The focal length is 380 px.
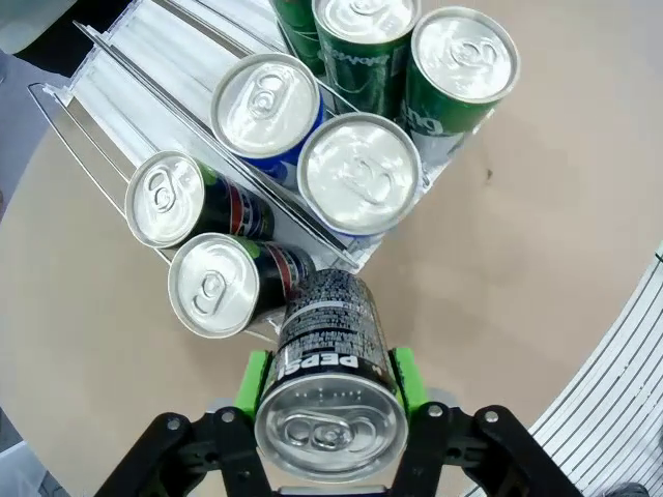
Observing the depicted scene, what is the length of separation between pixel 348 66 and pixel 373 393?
159mm

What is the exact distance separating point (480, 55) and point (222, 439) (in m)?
0.182

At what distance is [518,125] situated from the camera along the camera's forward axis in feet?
0.920

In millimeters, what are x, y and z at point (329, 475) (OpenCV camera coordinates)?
(-1, 76, 111)

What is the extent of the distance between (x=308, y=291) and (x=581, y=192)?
0.867 feet

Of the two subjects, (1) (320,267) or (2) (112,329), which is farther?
(2) (112,329)

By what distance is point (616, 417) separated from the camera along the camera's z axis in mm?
396

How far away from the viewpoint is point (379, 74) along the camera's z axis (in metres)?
0.183

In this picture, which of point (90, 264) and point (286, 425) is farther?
point (90, 264)

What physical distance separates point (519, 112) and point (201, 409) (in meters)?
0.394

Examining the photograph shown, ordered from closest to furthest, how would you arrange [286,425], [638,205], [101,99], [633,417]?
[286,425] < [638,205] < [101,99] < [633,417]

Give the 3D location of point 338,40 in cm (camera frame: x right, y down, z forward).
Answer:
(0.3, -9.8, 15.6)

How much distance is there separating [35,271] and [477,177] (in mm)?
470

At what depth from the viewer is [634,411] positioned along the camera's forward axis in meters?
0.392

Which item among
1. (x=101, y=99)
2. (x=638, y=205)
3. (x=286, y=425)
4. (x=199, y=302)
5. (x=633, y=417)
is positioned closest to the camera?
(x=286, y=425)

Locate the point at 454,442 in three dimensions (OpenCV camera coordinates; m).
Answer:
(0.035, 0.056, 0.095)

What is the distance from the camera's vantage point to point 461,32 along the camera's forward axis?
14.7 centimetres

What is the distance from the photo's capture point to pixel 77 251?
0.324m

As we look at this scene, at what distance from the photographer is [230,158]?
29.9 cm

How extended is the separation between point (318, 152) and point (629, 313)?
50.1 centimetres

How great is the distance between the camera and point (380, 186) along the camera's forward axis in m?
0.154

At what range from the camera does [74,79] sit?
1.039 feet

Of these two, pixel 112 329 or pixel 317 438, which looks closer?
pixel 317 438
